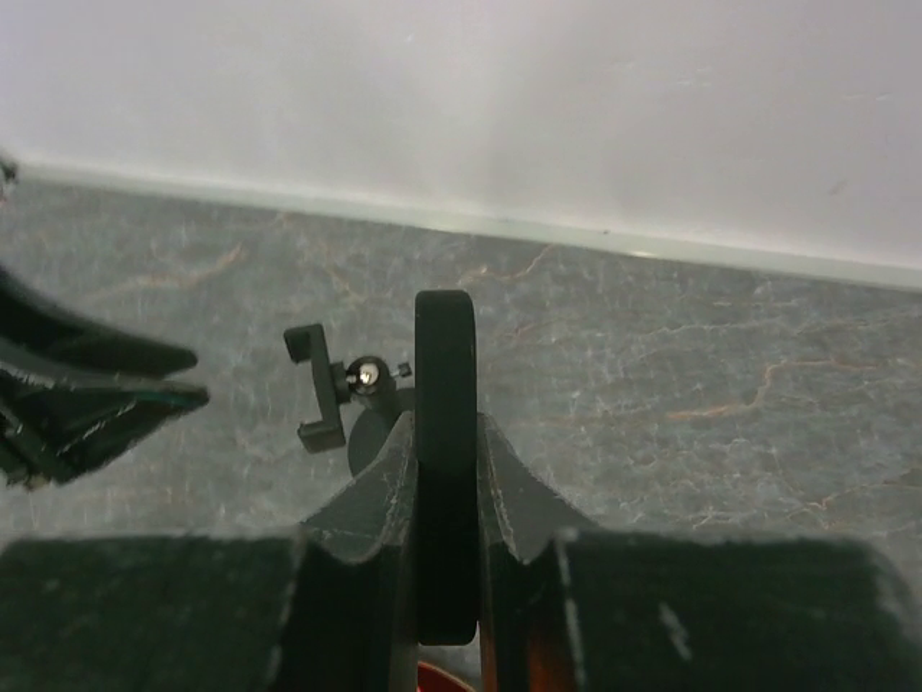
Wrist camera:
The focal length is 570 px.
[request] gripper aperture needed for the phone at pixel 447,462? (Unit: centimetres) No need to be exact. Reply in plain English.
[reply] Side to side, the width of the phone at pixel 447,462 is about 1 centimetre.
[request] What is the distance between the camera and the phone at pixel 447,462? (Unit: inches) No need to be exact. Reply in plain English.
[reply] The z-distance from the camera to the phone at pixel 447,462 is 4 inches.
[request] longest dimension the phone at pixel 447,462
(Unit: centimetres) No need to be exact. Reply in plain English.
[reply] End to end, the phone at pixel 447,462 spans about 7 centimetres.
